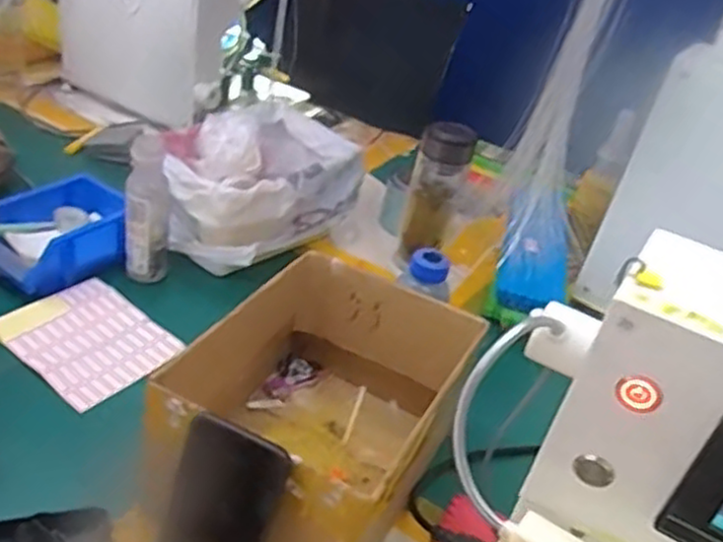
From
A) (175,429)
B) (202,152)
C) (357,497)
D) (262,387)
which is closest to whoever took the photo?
(357,497)

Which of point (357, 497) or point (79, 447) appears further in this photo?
point (79, 447)

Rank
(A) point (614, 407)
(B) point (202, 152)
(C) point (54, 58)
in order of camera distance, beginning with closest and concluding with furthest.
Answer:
(A) point (614, 407) < (B) point (202, 152) < (C) point (54, 58)

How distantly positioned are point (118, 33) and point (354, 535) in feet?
3.705

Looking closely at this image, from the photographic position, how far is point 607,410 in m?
0.400

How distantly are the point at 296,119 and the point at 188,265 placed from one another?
12.39 inches

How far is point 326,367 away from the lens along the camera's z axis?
765mm

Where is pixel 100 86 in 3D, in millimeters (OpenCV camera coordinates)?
(-529, -371, 1403)

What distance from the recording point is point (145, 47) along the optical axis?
4.349 ft

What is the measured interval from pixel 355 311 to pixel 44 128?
78.1 cm

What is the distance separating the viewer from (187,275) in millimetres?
912

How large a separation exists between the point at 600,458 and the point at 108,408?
47.6cm

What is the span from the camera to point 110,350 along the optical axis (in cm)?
76.0

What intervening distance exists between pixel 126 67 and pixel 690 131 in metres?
0.989

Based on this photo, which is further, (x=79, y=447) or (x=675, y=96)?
(x=675, y=96)

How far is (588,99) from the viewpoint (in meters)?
1.037

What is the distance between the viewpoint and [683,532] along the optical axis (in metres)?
0.397

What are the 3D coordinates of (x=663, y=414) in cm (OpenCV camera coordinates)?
(14.8, 7.3, 38.4)

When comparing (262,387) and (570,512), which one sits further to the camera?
(262,387)

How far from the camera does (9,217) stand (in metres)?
0.883

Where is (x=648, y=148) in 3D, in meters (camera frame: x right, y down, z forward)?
(0.319, -0.139, 0.881)

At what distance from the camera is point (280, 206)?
911 millimetres

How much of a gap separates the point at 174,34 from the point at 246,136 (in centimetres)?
42.3
